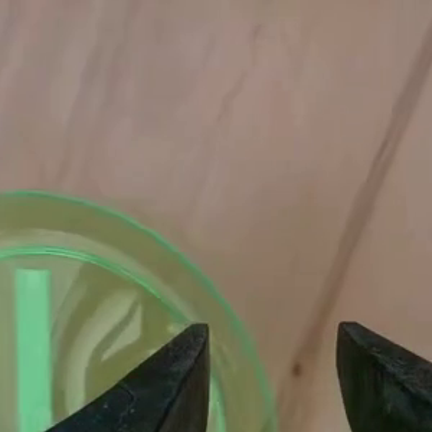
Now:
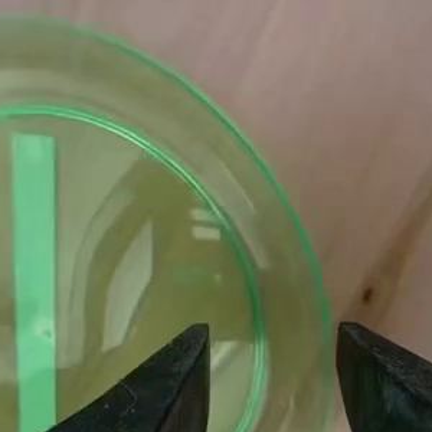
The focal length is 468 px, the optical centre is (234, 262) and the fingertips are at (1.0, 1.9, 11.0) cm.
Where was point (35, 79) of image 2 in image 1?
[33, 231]
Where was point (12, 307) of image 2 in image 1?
[15, 403]
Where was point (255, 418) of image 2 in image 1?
out of view
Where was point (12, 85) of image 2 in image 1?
[14, 235]
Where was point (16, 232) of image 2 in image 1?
[18, 344]
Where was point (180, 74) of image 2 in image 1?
[144, 221]
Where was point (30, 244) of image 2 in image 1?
[30, 352]
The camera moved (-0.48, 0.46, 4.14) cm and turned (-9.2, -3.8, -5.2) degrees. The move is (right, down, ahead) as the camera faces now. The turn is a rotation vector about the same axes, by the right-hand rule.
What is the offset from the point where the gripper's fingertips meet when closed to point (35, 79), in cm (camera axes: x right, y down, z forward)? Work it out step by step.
Same point in image 1: (33, 231)
Lens distortion: small
Without the rotation = (33, 231) rotated by (9.2, 3.8, 5.2) degrees = (71, 139)
Shift in y = 139 − 79 = 60 px
Pixels from centre = 139 − 262 = -123 px
Depth = (focal length × move down − pixels from centre × move ahead) / shift = (468 × 0.46 − (-123) × 4.14) / 60 = (215.28 − (-509.22)) / 60 = 724.5 / 60 = 12.1 cm
Right of the camera = (x − centre x) × depth / focal length = (35 − 234) × 12.1 / 468 = -5.1 cm
Down from the camera = (y − centre y) × depth / focal length = (79 − 262) × 12.1 / 468 = -4.7 cm
Offset = (right, down, depth) − fingertips = (-5.1, -4.7, 12.1) − (1.0, 1.9, 11.0) = (-6.1, -6.6, 1.1) cm
Would closing now pinch that exact spot? no
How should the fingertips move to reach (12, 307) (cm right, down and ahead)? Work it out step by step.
Same point in image 1: (15, 403)
Lens distortion: small
Without the rotation = (15, 403) rotated by (9.2, 3.8, 5.2) degrees = (50, 304)
Shift in x = 50 − 12 = 38 px
Pixels from centre = 50 − 234 = -184 px
Depth = (focal length × move right − pixels from centre × move ahead) / shift = (468 × (-0.48) − (-184) × 4.14) / 38 = (-224.64 − (-761.76)) / 38 = 537.12 / 38 = 14.1 cm
Right of the camera = (x − centre x) × depth / focal length = (12 − 234) × 14.1 / 468 = -6.7 cm
Down from the camera = (y − centre y) × depth / focal length = (307 − 262) × 14.1 / 468 = 1.4 cm
Offset = (right, down, depth) − fingertips = (-6.7, 1.4, 14.1) − (1.0, 1.9, 11.0) = (-7.7, -0.5, 3.1) cm
Would closing now pinch that exact spot? no
